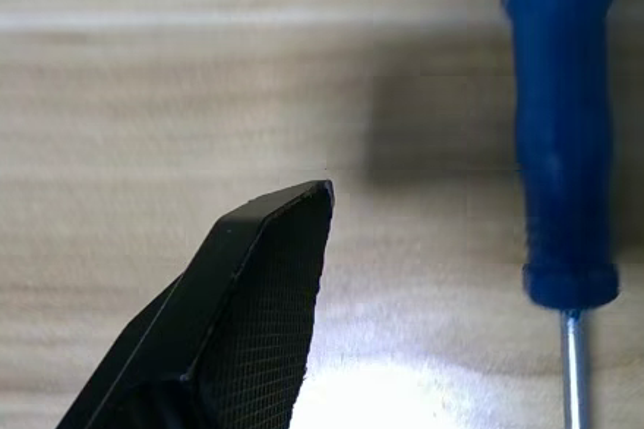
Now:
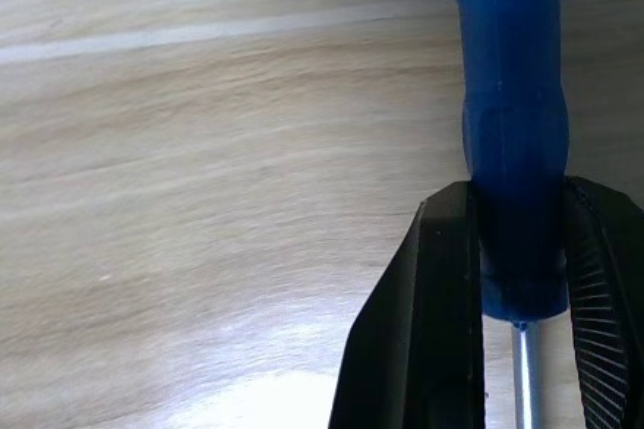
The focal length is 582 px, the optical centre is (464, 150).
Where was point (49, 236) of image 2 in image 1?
[204, 193]
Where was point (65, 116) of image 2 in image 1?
[233, 82]
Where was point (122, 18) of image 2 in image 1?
out of view
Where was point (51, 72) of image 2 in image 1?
[227, 39]
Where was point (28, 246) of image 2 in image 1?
[183, 201]
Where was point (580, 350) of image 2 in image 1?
on the gripper
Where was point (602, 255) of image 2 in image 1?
on the gripper
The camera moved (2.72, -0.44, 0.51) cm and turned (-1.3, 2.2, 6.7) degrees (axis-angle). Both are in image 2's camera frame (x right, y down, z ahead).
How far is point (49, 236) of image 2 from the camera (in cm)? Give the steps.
Same point in image 1: (204, 193)
Lens distortion: small
With the camera's turn undone = (204, 193) rotated by (1.3, -2.2, -6.7) degrees = (184, 212)
Shift in x = 184 − 49 = 135 px
Pixels from centre = 184 − 464 = -280 px
Depth = (focal length × move right − pixels from centre × move ahead) / shift = (582 × 2.72 − (-280) × 0.51) / 135 = (1583.04 − (-142.8)) / 135 = 1725.84 / 135 = 12.8 cm
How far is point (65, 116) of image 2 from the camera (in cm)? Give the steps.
Same point in image 1: (233, 82)
Lens distortion: small
With the camera's turn undone = (233, 82) rotated by (1.3, -2.2, -6.7) degrees = (199, 97)
Shift in x = 199 − 65 = 134 px
Pixels from centre = 199 − 464 = -265 px
Depth = (focal length × move right − pixels from centre × move ahead) / shift = (582 × 2.72 − (-265) × 0.51) / 134 = (1583.04 − (-135.15)) / 134 = 1718.19 / 134 = 12.8 cm
